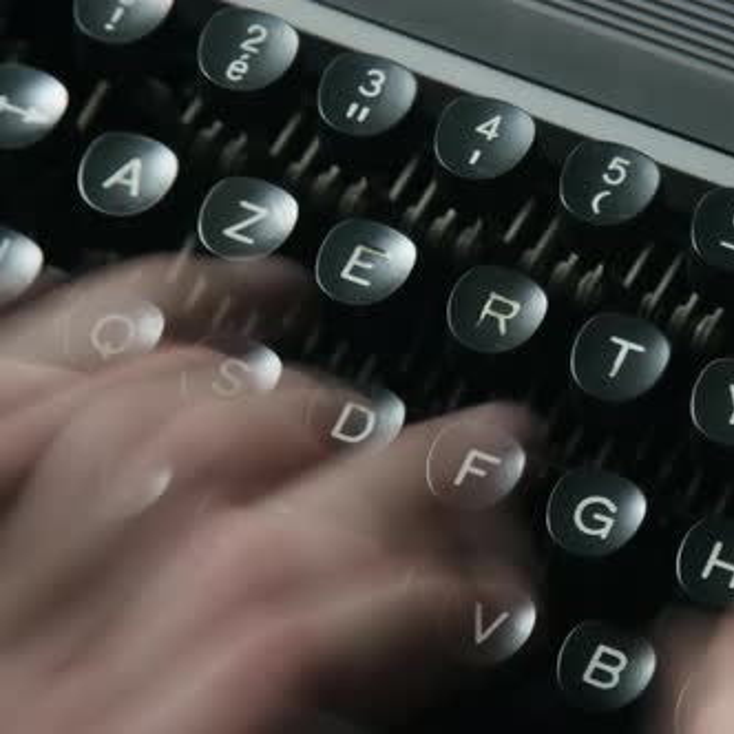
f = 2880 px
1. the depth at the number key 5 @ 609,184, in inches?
16.7
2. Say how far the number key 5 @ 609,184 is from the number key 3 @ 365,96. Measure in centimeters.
3.9
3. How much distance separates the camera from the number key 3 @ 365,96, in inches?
17.0
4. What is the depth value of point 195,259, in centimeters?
42.2
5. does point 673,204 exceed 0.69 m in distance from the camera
no
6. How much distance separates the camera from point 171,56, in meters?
0.446
